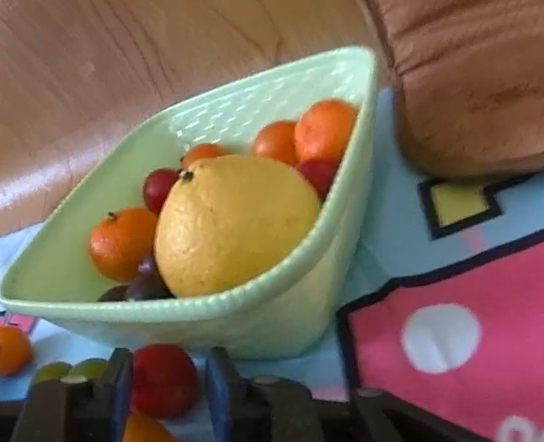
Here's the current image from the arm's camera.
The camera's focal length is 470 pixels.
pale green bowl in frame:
1
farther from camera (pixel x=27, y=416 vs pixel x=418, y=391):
pixel x=418, y=391
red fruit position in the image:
x=164, y=380
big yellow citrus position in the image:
x=235, y=227
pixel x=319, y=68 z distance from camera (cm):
25.4
